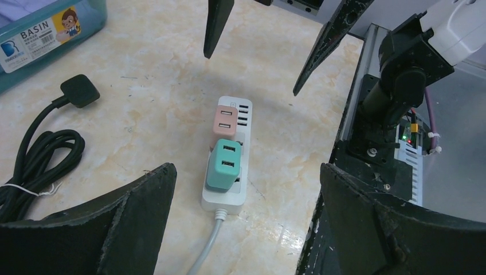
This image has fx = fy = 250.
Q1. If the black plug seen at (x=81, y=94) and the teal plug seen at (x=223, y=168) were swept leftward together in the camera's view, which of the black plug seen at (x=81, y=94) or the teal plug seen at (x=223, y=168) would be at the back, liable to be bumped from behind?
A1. The teal plug

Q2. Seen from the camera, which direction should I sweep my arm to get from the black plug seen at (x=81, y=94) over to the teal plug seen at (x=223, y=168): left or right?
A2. Right

